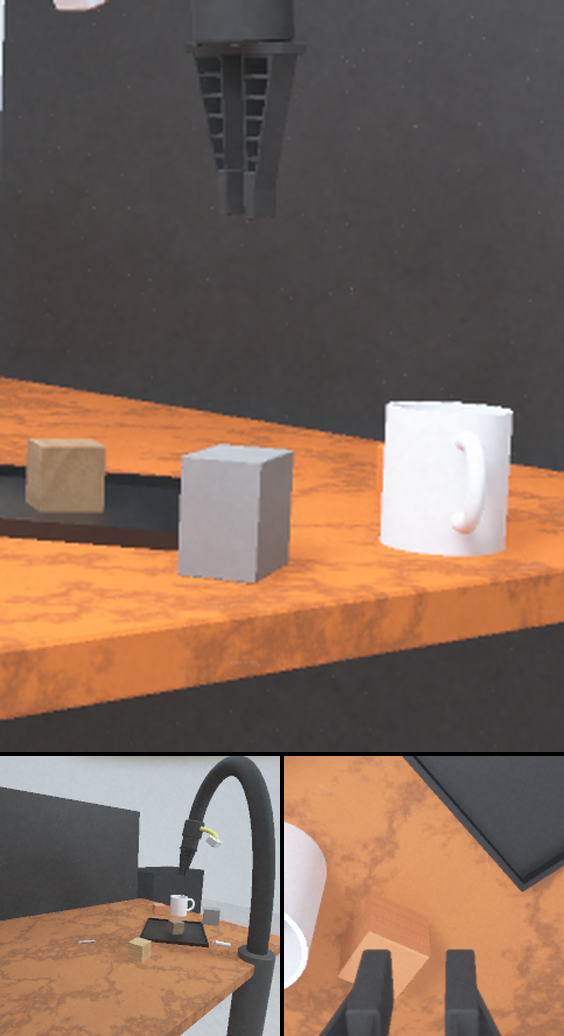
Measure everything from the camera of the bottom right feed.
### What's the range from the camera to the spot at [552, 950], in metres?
It's about 0.394 m away.

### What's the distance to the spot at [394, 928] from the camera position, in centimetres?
Its depth is about 33.8 cm.

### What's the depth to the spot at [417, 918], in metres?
I'd estimate 0.362 m.

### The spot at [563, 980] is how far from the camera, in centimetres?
About 41.3 cm from the camera.

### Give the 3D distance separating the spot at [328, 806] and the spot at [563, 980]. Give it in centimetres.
That's roughly 22.9 cm.

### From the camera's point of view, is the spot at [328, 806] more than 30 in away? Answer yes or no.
no

